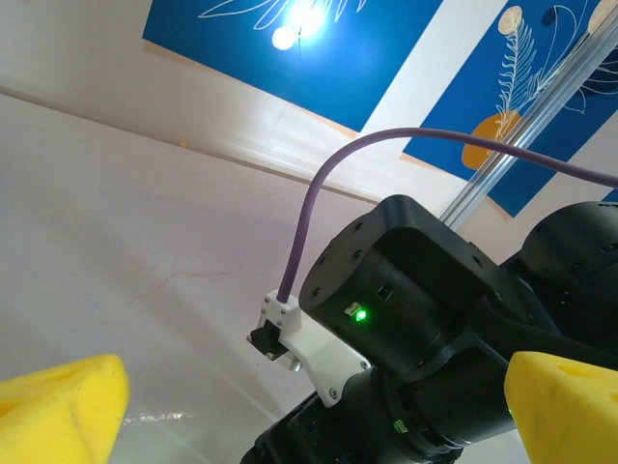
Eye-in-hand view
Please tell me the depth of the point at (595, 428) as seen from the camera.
6.6 cm
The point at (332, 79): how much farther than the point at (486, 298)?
51.6 cm
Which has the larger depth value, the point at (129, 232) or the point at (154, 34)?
the point at (154, 34)
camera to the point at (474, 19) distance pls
68.4 cm
